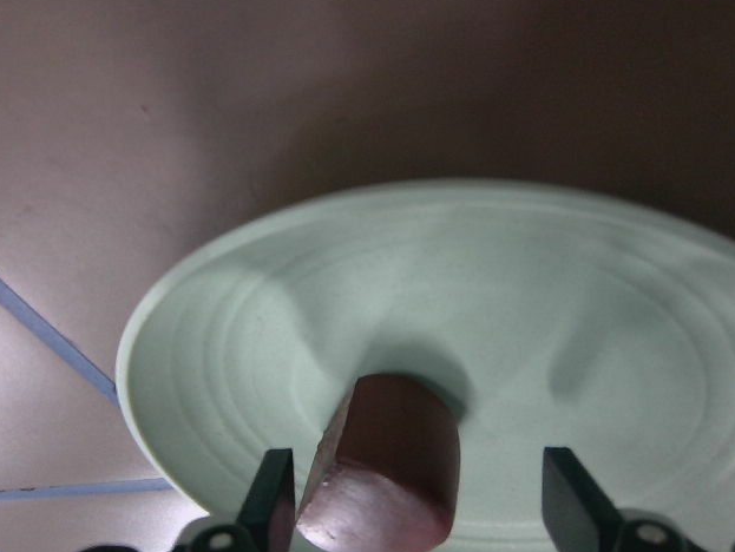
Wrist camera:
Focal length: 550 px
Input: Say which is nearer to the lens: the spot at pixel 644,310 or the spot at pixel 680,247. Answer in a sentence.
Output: In the comparison between the spot at pixel 644,310 and the spot at pixel 680,247, the closer to the camera is the spot at pixel 680,247.
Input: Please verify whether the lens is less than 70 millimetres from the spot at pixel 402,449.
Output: No.
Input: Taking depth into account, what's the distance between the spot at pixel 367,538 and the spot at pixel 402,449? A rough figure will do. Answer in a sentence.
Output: In the real scene, the spot at pixel 367,538 and the spot at pixel 402,449 are separated by 34 millimetres, point to point.
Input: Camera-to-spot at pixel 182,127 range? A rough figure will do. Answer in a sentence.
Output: The camera is separated from the spot at pixel 182,127 by 122 millimetres.
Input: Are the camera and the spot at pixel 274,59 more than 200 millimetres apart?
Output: No.
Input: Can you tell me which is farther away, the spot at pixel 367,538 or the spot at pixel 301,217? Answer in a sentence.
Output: For the spot at pixel 367,538 versus the spot at pixel 301,217, the deeper object is the spot at pixel 367,538.
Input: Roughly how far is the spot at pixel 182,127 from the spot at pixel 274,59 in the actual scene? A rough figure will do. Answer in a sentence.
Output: The real-world distance between the spot at pixel 182,127 and the spot at pixel 274,59 is approximately 29 millimetres.
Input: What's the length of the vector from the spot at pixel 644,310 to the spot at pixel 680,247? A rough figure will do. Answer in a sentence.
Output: In the real scene, the spot at pixel 644,310 and the spot at pixel 680,247 are separated by 34 millimetres, point to point.
